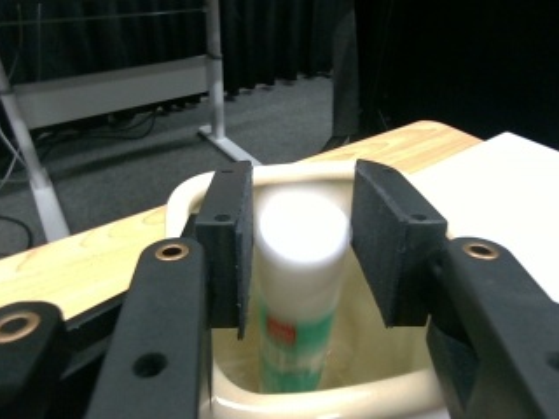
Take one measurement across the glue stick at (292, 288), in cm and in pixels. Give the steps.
True span ≈ 2.3 cm
Endpoints: (259, 288), (339, 288)
Span in pixels = 339 - 259 = 80 px
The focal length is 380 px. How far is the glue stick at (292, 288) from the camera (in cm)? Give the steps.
Depth = focal length · true span / span in pixels = 380 · 2.3 / 80 = 10.9 cm
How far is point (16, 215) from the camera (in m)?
1.318
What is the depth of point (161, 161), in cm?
161.5
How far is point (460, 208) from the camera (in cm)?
30.4
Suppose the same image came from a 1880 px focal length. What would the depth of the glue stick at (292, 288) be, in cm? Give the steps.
Depth = focal length · true span / span in pixels = 1880 · 2.3 / 80 = 54.0 cm
